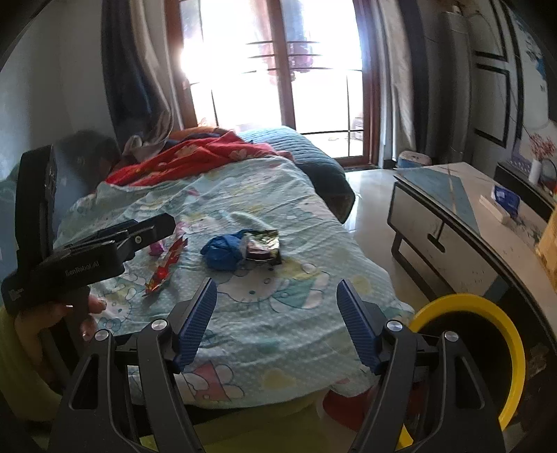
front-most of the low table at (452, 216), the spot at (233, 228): The spot at (233, 228)
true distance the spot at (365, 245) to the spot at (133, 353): 1.185 meters
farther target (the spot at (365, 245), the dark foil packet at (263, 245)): The spot at (365, 245)
